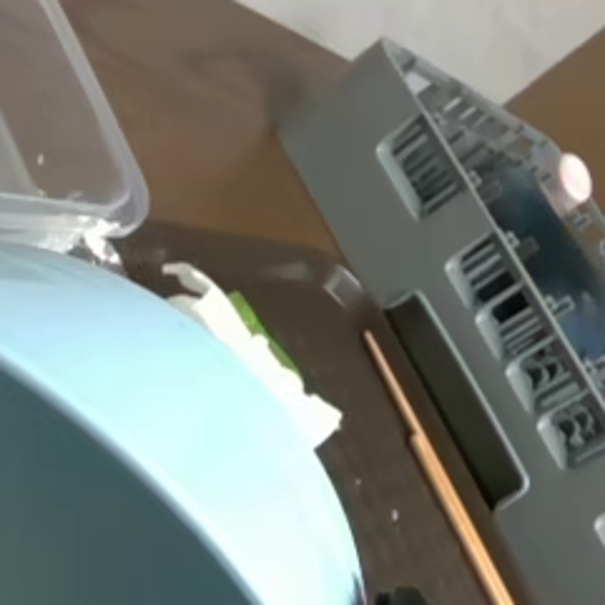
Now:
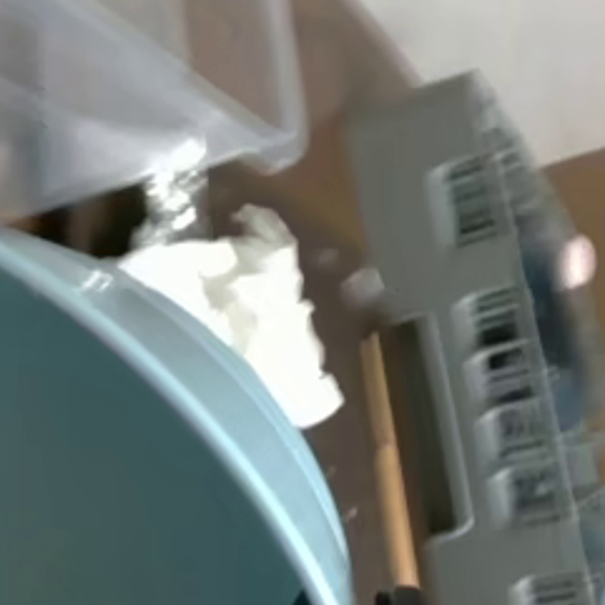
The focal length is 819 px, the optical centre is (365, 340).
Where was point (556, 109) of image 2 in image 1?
[502, 36]
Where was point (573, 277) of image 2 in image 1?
[572, 197]
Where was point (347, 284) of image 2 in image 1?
[330, 288]
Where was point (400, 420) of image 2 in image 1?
[421, 404]
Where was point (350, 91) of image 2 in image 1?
[277, 101]
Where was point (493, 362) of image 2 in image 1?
[499, 315]
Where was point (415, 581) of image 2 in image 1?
[489, 555]
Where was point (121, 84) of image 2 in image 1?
out of view
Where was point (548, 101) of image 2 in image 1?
[491, 32]
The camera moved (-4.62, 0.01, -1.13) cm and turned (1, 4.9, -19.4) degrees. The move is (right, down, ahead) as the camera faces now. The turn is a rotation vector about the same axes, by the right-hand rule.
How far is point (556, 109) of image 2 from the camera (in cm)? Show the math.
In image 1: (502, 36)
Lens distortion: small
With the camera's turn undone = (502, 36) rotated by (-1, -4.9, 19.4) degrees = (520, 106)
Disparity in x = 520 - 556 = -36 px
Pixels from centre = 520 - 365 = 155 px
Depth = (focal length * move right - pixels from centre * move ahead) / disparity = (819 * (-4.62) - 155 * (-1.13)) / (-36) = (-3783.78 - (-175.15)) / (-36) = -3608.63 / (-36) = 100.2 cm
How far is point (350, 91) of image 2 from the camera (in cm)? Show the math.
In image 1: (277, 101)
Lens distortion: small
With the camera's turn undone = (277, 101) rotated by (-1, -4.9, 19.4) degrees = (290, 87)
Disparity in x = 290 - 350 = -60 px
Pixels from centre = 290 - 365 = -75 px
Depth = (focal length * move right - pixels from centre * move ahead) / disparity = (819 * (-4.62) - (-75) * (-1.13)) / (-60) = (-3783.78 - 84.75) / (-60) = -3868.53 / (-60) = 64.5 cm
